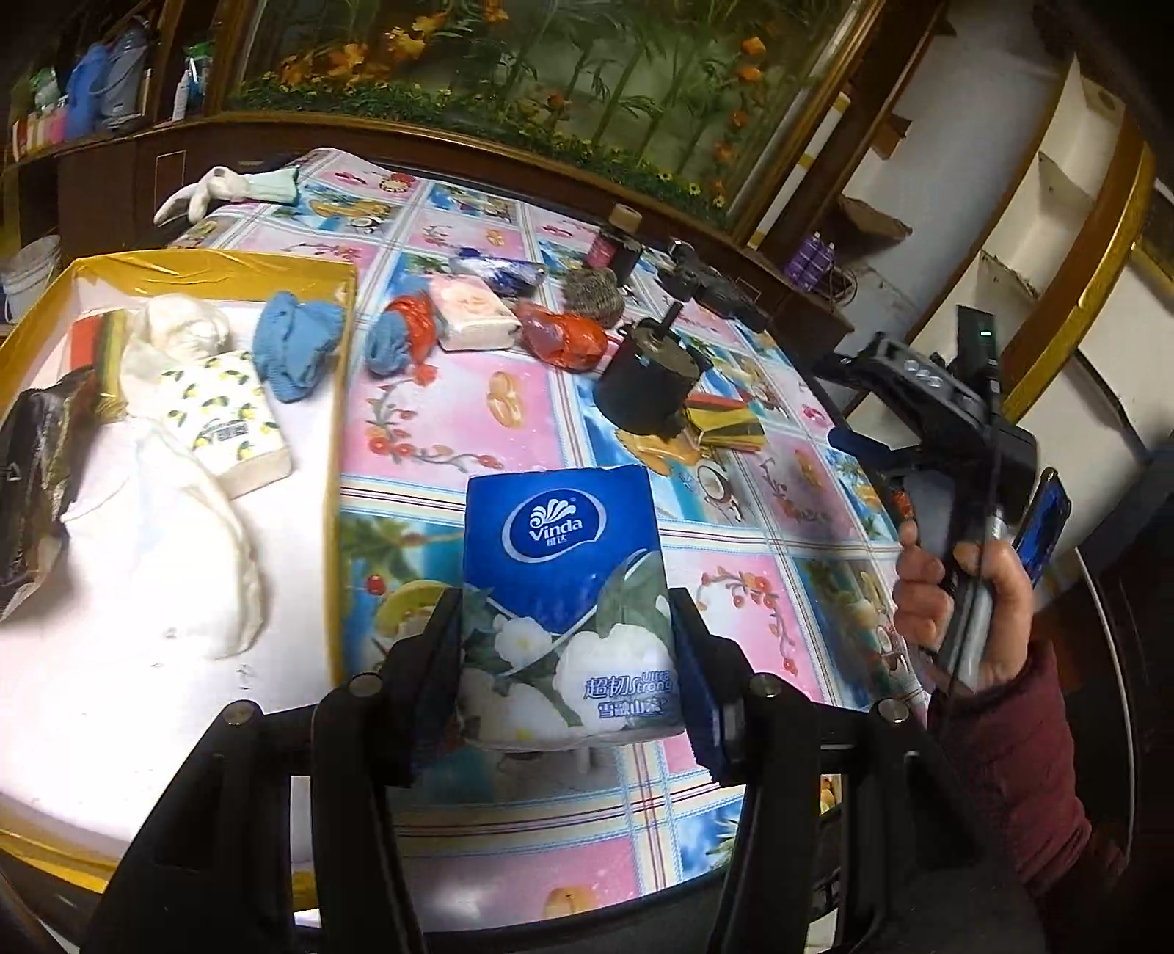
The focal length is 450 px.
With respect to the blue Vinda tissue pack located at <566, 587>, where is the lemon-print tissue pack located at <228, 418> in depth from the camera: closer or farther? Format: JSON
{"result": "farther"}
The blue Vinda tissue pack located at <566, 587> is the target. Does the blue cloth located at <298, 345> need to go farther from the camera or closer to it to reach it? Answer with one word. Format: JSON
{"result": "closer"}
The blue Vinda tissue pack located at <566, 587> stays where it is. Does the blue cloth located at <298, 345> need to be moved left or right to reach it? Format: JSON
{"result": "right"}
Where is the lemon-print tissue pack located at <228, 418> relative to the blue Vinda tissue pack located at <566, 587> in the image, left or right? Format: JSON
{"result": "left"}
